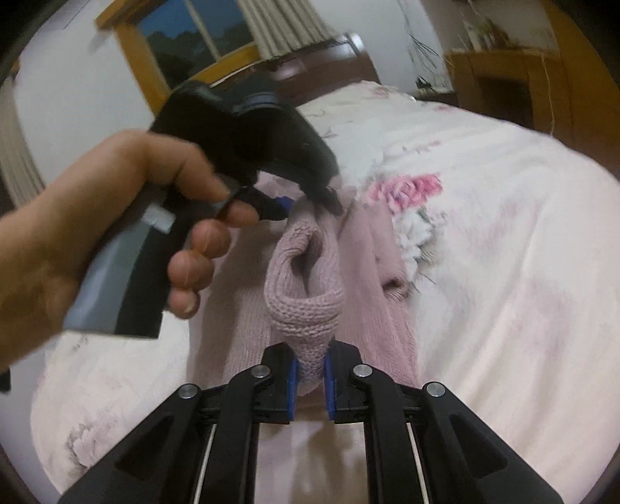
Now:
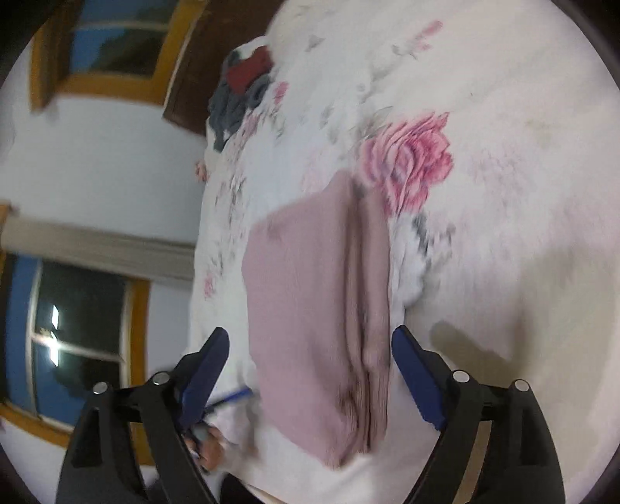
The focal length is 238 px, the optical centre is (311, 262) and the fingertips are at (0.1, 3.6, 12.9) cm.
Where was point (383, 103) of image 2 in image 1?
[392, 168]
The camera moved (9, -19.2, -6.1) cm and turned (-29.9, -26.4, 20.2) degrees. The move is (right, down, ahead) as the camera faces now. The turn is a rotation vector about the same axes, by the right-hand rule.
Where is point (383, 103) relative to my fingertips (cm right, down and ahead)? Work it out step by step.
Same point in image 1: (392, 168)
Lens distortion: significant, but it mostly cancels in the depth
With the camera's turn undone = (392, 168) rotated by (29.9, 26.4, -20.2) degrees = (549, -241)
Disparity in y = -241 - 103 = -344 px
Pixels from centre = -241 - 262 = -503 px
Depth = (focal length × move down - pixels from centre × move ahead) / disparity = (238 × (-19.2) - (-503) × (-6.1)) / (-344) = (-4569.6 - 3068.3) / (-344) = -7637.9 / (-344) = 22.2 cm
Right of the camera ≈ 8.4 cm
Down from the camera ≈ -18.6 cm
From the fingertips = (right, down, depth) - fingertips = (8.4, -18.6, 22.2) - (0.1, 3.6, 12.9) = (8.3, -22.2, 9.3) cm
Is that point where the fingertips would close? no
